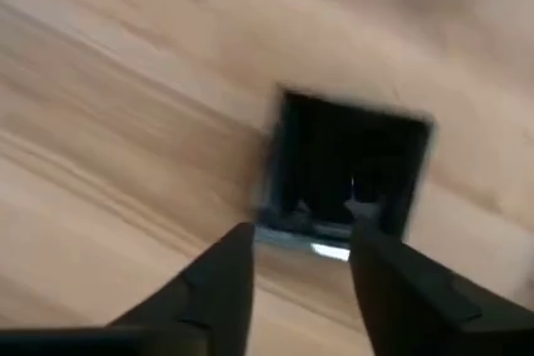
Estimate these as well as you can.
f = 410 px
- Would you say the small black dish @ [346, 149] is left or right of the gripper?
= right
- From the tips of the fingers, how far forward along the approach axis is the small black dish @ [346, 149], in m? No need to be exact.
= 0.07
